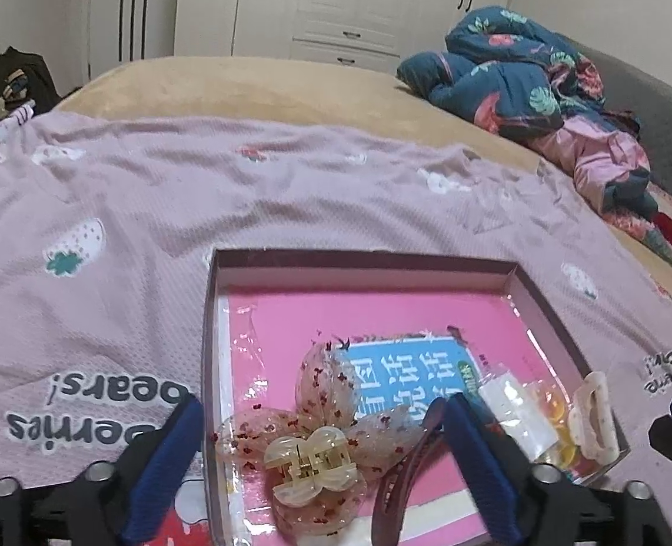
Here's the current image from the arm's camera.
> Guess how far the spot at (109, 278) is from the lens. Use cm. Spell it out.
Twenty-five centimetres.
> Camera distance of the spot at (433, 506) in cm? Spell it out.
Eighteen centimetres.
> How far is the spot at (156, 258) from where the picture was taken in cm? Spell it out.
Twenty-eight centimetres.
